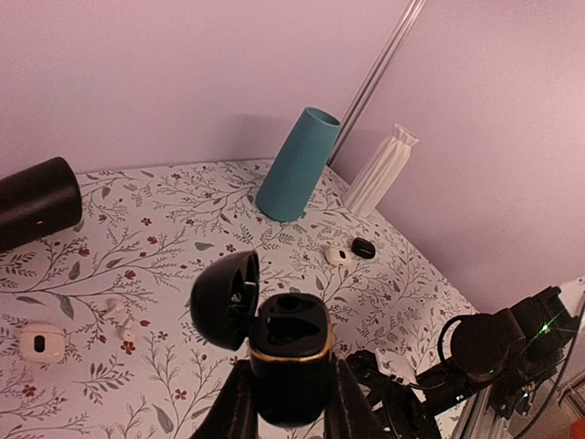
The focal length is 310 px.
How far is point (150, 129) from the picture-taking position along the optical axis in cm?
50.8

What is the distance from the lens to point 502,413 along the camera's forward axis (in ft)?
1.388

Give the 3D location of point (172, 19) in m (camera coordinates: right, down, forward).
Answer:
(-0.178, -0.299, 0.389)

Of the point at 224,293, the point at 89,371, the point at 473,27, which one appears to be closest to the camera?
the point at 224,293

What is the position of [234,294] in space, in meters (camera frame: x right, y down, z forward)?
(-0.014, 0.020, 0.077)

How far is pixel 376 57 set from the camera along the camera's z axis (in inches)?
30.56

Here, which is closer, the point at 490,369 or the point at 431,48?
the point at 490,369

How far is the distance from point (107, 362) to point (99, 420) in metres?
0.067

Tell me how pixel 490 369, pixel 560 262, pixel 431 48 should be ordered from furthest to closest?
pixel 431 48
pixel 560 262
pixel 490 369

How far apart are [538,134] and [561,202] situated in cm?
17.1

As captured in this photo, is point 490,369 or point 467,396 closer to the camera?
point 490,369

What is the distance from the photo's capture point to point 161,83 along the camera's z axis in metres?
0.459

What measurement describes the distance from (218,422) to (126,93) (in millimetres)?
503

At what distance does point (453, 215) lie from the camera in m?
0.749

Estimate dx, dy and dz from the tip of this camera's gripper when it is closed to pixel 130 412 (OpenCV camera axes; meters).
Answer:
(-0.162, 0.148, 0.152)

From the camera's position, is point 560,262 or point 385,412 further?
point 560,262

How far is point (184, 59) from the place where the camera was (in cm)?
45.6

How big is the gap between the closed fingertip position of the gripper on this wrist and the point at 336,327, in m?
0.395

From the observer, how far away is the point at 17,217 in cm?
27.1

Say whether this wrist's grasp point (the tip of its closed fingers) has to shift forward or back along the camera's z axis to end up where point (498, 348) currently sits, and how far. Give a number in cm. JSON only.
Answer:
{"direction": "forward", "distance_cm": 12.2}

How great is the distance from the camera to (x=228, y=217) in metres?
0.550

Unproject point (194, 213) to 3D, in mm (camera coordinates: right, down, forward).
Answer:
(-163, -4, 518)

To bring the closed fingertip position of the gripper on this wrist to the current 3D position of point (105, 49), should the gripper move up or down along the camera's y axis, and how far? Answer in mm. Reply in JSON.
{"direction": "up", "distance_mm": 291}

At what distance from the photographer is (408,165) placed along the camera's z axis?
0.817m

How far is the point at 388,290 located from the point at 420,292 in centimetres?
10.4

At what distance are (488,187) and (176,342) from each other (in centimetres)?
75.3

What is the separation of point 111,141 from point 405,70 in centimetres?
74.6
